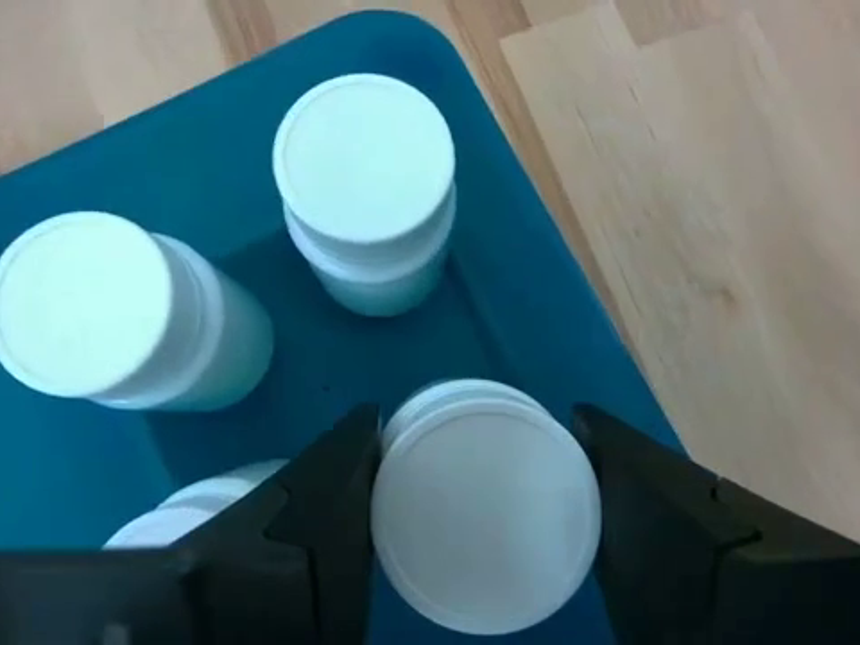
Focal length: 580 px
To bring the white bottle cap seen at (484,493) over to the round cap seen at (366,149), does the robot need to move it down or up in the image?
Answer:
up
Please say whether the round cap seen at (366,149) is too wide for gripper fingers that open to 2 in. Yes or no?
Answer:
no
